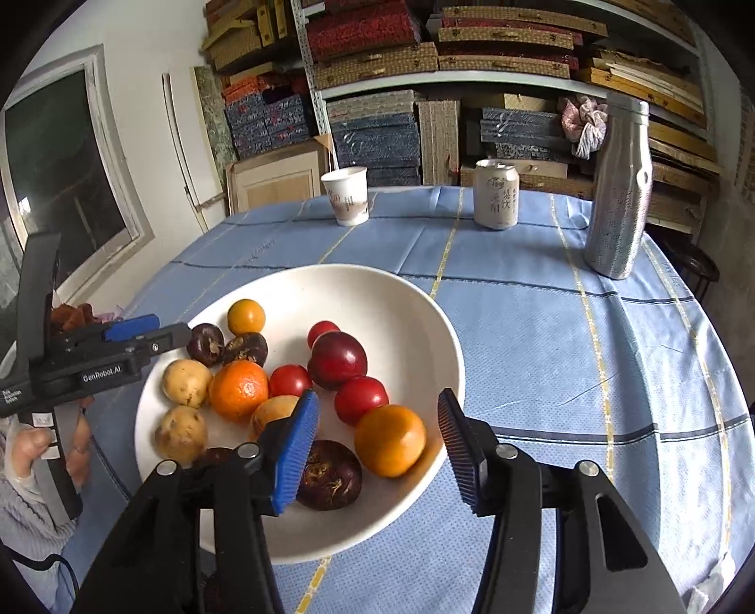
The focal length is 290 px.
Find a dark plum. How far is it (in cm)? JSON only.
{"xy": [338, 359], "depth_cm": 18.1}
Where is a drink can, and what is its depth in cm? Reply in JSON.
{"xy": [496, 194], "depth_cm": 33.2}
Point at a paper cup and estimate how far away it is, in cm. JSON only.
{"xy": [347, 194], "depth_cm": 41.0}
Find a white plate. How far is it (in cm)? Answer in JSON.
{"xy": [359, 284], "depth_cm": 26.2}
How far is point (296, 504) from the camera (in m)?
0.141
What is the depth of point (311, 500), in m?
0.129
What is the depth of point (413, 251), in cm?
35.1
